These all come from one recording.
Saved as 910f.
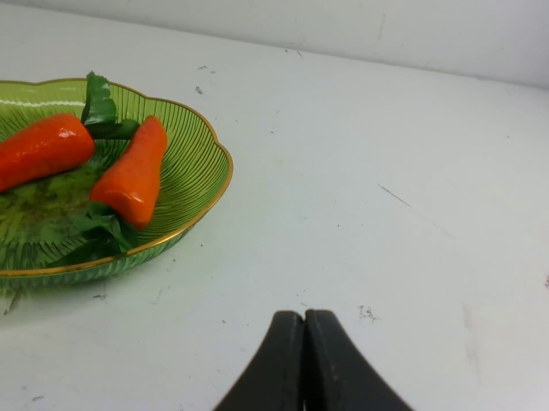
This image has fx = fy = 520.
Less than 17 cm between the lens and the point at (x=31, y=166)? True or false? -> false
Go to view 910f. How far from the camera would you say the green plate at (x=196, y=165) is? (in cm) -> about 40.2 cm
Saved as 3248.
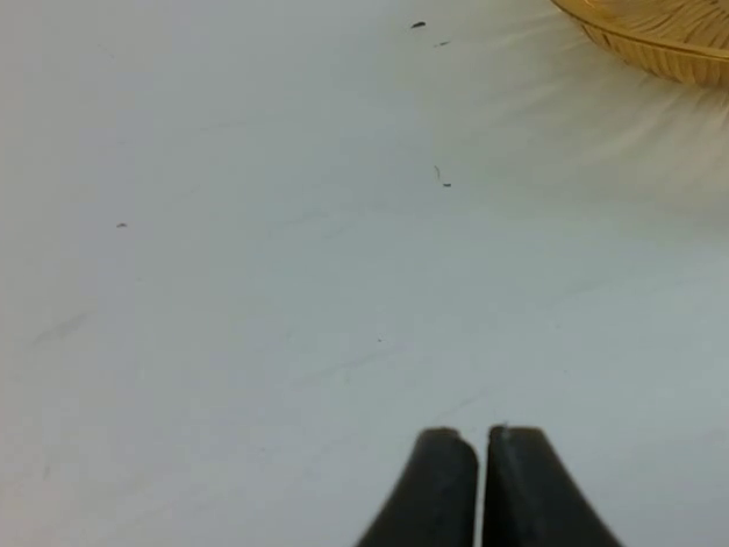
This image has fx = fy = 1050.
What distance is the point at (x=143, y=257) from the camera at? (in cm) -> about 35.2 cm
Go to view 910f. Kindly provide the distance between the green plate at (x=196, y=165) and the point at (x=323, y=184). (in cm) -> about 11.3 cm
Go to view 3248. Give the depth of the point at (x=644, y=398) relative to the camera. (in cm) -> about 26.2 cm
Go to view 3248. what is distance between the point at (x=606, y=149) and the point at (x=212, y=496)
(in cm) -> about 16.5 cm
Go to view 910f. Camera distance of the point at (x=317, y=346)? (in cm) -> about 9.5 cm
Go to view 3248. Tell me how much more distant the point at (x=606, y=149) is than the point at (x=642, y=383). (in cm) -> about 7.1 cm
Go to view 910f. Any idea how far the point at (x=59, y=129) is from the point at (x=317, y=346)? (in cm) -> about 33.1 cm
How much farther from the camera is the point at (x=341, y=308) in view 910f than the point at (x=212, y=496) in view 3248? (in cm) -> 5.4 cm
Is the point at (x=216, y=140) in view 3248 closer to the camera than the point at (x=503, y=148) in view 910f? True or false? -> true
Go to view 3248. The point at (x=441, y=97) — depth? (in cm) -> about 37.9 cm
